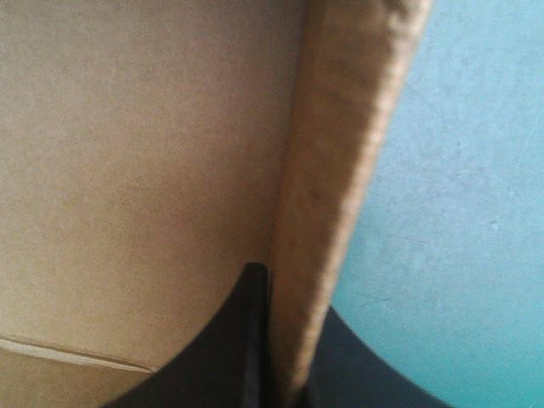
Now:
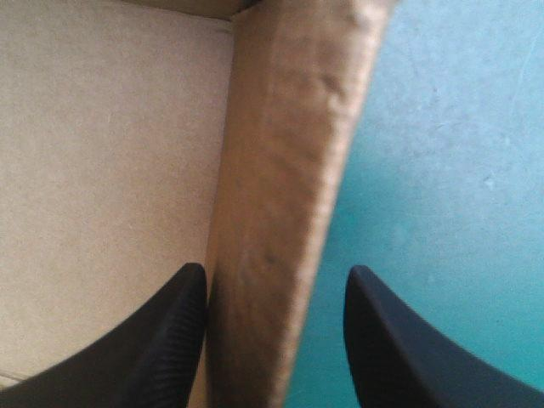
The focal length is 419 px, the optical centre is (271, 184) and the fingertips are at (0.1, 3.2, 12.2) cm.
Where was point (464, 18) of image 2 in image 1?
[487, 91]
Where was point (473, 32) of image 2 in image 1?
[493, 103]
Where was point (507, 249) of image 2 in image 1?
[504, 285]
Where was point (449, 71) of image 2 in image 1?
[471, 131]
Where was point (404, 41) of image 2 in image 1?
[438, 101]
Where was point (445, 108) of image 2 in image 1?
[465, 159]
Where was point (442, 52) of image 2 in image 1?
[467, 115]
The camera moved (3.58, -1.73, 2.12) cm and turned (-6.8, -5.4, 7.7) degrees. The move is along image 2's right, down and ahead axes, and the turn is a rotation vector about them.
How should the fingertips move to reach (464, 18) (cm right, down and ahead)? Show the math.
Match in image 1: (487, 91)
Lens distortion: small
Without the rotation = (487, 91) rotated by (6.8, 5.4, -7.7) degrees = (530, -4)
Shift in x = 530 − 464 = 66 px
Pixels from centre = 530 − 271 = 259 px
Depth = (focal length × move right − pixels from centre × move ahead) / shift = (419 × 3.58 − 259 × 2.12) / 66 = (1500.02 − 549.08) / 66 = 950.94 / 66 = 14.4 cm
Right of the camera = (x − centre x) × depth / focal length = (464 − 271) × 14.4 / 419 = 6.6 cm
Down from the camera = (y − centre y) × depth / focal length = (18 − 184) × 14.4 / 419 = -5.7 cm
From the fingertips = (right, down, depth) − fingertips = (6.6, -5.7, 14.4) − (0.1, 3.2, 12.2) = (6.5, -8.9, 2.2) cm
Would the fingertips close on that exact spot? no
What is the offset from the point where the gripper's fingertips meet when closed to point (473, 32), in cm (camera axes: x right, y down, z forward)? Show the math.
Match in image 1: (493, 103)
Lens distortion: small
Without the rotation = (493, 103) rotated by (6.8, 5.4, -7.7) degrees = (538, 9)
Shift in x = 538 − 473 = 65 px
Pixels from centre = 538 − 271 = 267 px
Depth = (focal length × move right − pixels from centre × move ahead) / shift = (419 × 3.58 − 267 × 2.12) / 65 = (1500.02 − 566.04) / 65 = 933.98 / 65 = 14.4 cm
Right of the camera = (x − centre x) × depth / focal length = (473 − 271) × 14.4 / 419 = 6.9 cm
Down from the camera = (y − centre y) × depth / focal length = (32 − 184) × 14.4 / 419 = -5.2 cm
From the fingertips = (right, down, depth) − fingertips = (6.9, -5.2, 14.4) − (0.1, 3.2, 12.2) = (6.8, -8.4, 2.2) cm
Would the fingertips close on that exact spot? no
